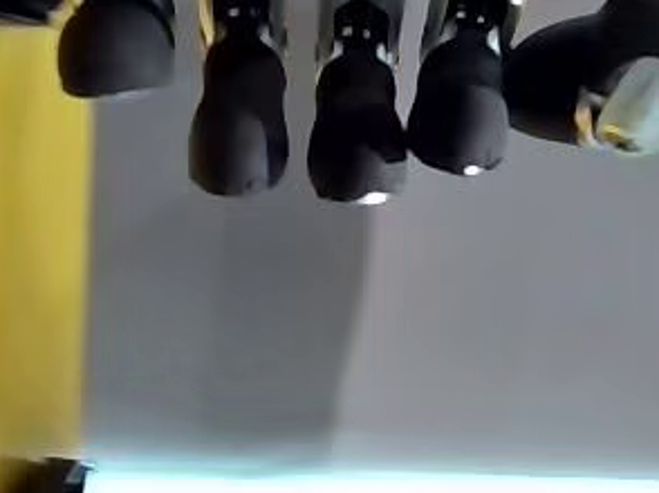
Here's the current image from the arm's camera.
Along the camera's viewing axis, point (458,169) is 116 mm out.
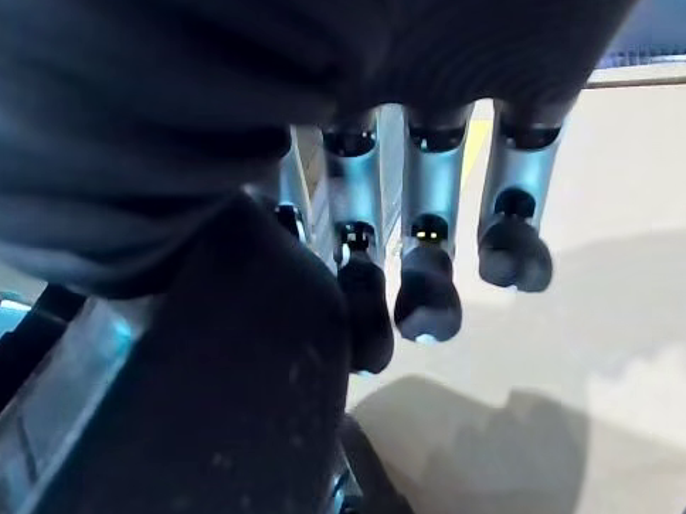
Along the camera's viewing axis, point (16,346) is 131 mm out.
